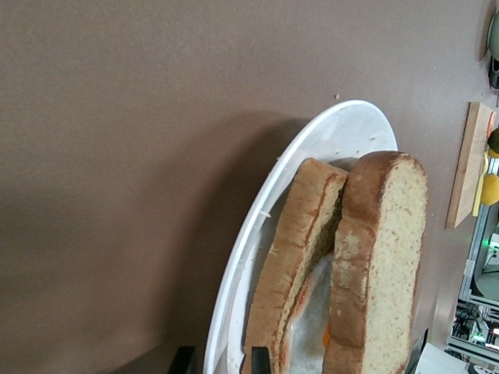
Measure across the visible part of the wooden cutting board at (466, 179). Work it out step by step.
Physical size ~ 23.5 cm
Edge pixels: (458, 225), (482, 103)
Size in pixels = sqrt((482 - 458)**2 + (225 - 103)**2) = 124 px
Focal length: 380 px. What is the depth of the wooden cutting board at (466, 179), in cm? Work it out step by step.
Depth = focal length * physical size / size in pixels = 380 * 23.5 / 124 = 72.0 cm
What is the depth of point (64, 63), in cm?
10.2
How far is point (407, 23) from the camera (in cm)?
31.8
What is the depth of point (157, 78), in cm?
12.7
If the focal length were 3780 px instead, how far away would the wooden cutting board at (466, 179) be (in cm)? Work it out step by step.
Depth = focal length * physical size / size in pixels = 3780 * 23.5 / 124 = 716.4 cm
